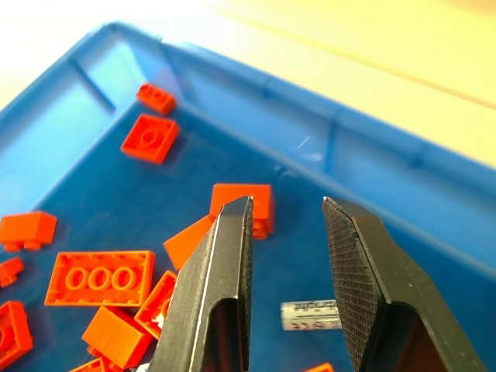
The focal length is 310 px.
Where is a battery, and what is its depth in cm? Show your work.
Pixel: (310, 315)
Edges: (310, 301), (311, 329)
Apparent size = √((311 - 310)² + (329 - 301)²) = 28 px
True size ≈ 1.3 cm
Distance = focal length · true size / apparent size = 310 · 1.3 / 28 = 14.4 cm
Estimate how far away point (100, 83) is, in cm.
22.7
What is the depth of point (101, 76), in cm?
22.5
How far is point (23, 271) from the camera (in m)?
0.20
